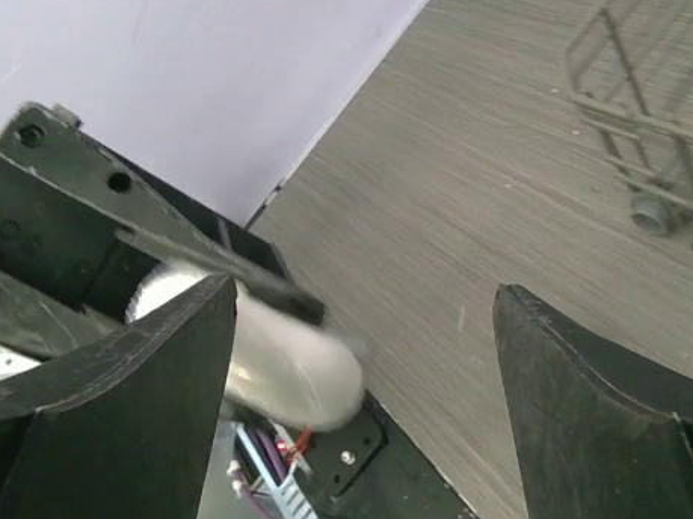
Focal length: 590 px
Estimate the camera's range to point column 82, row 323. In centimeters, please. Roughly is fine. Approx. 18 centimeters
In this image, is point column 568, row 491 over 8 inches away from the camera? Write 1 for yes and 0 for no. 0
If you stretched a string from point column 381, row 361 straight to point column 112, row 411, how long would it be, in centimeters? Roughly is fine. Approx. 45 centimeters
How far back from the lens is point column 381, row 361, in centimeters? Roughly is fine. Approx. 52 centimeters
